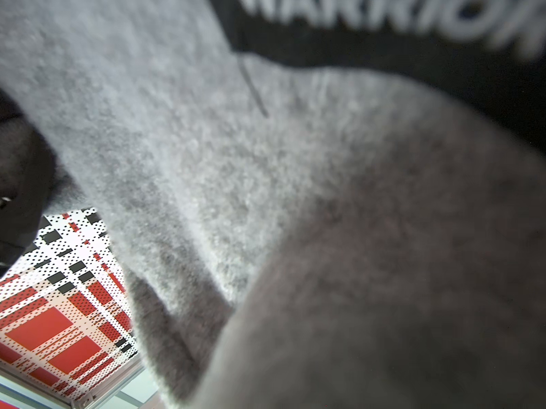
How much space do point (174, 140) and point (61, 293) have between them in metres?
0.62

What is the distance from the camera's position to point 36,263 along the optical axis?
456mm

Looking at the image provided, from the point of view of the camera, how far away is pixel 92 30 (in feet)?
0.23

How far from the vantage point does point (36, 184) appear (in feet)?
0.39

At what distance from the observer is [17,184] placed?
115 millimetres

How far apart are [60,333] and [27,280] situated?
150 mm

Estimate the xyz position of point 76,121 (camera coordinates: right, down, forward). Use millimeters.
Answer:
(-81, -32, 101)

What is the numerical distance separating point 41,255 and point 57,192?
0.47 metres

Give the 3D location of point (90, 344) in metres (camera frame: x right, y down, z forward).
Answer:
(-0.439, 0.317, 0.586)

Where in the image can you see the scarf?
(209, 159)

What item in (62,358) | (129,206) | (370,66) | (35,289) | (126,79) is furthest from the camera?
(62,358)

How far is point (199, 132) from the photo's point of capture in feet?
0.22

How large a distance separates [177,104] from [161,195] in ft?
0.16

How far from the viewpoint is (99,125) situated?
97 mm

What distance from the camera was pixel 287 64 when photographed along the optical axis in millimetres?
52

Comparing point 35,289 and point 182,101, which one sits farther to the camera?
point 35,289

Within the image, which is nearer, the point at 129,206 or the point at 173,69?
the point at 173,69

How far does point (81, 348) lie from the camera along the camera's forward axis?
57.6 centimetres
